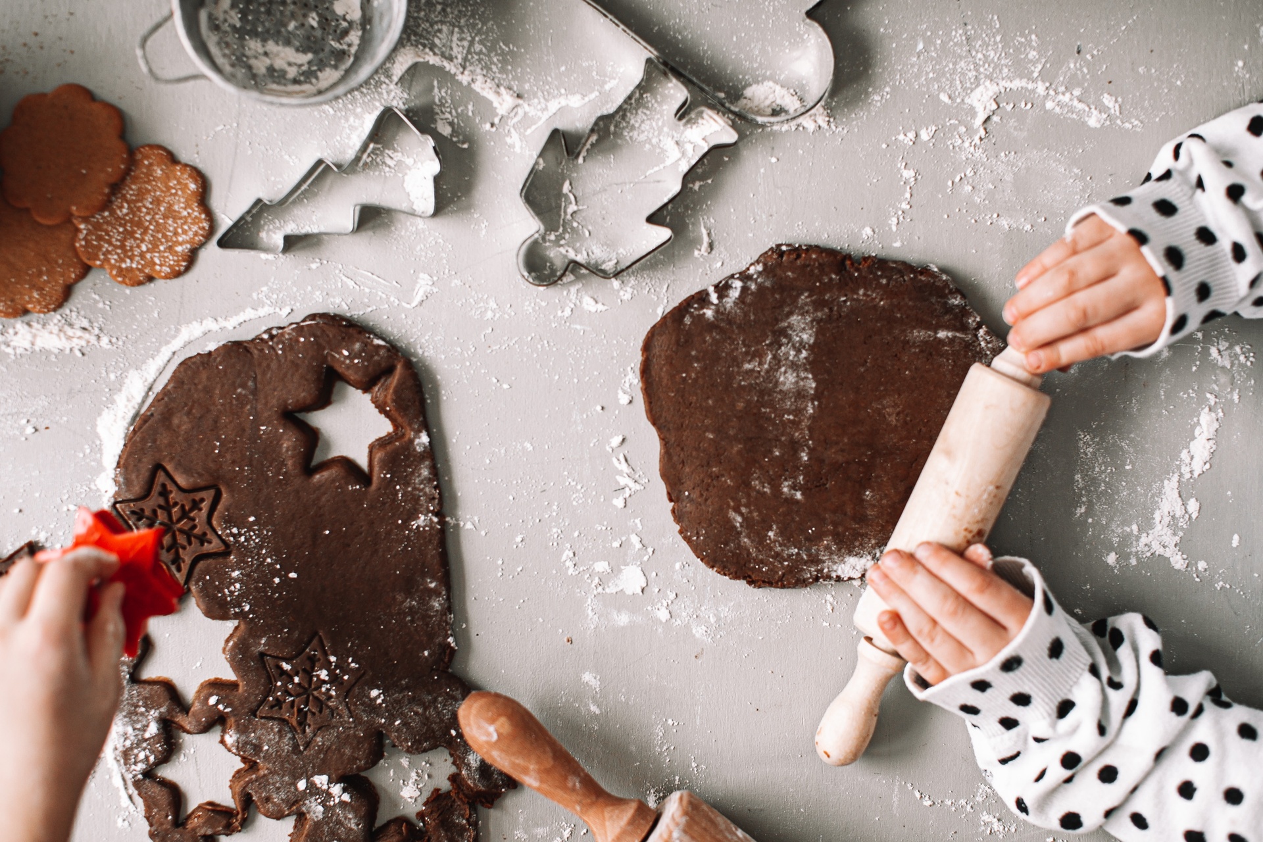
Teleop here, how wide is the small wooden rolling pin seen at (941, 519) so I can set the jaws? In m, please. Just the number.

0.040

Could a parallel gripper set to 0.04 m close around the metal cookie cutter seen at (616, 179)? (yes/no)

No.

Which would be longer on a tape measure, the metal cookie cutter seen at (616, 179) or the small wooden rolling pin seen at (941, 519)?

small wooden rolling pin

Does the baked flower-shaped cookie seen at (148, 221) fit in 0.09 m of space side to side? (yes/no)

Yes.

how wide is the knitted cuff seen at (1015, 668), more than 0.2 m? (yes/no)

No.

